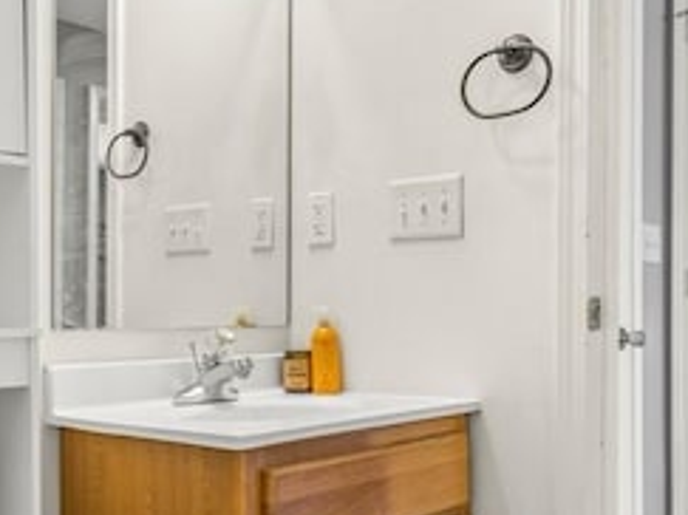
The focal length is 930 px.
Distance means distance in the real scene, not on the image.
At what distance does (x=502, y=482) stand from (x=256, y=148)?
2.88 ft

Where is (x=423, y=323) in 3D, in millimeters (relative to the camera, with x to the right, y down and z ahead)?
(153, 136, 1866)

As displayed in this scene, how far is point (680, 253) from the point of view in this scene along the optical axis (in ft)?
10.2

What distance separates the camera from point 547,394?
1.69 metres

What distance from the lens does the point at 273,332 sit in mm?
2059

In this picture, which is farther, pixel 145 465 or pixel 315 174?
pixel 315 174

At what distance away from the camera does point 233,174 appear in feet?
6.58

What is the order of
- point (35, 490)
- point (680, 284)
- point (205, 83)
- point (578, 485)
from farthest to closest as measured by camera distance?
1. point (680, 284)
2. point (205, 83)
3. point (578, 485)
4. point (35, 490)

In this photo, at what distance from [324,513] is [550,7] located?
3.23 ft

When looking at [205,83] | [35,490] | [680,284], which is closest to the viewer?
[35,490]

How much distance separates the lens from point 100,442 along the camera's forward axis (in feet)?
4.80

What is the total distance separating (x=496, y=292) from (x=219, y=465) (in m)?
0.70

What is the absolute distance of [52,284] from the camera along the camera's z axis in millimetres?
1648

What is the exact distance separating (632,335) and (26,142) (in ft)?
6.56

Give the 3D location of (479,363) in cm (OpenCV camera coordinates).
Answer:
(25, 21, 178)

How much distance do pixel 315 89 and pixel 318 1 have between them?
194 mm

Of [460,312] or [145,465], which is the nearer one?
[145,465]

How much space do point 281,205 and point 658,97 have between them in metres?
1.61

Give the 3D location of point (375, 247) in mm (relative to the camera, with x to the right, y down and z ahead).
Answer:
(59, -16, 1952)

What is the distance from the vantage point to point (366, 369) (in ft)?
6.39

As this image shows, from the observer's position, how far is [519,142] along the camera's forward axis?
1759 mm

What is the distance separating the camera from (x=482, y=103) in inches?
71.5

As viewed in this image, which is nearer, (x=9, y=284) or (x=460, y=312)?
(x=9, y=284)
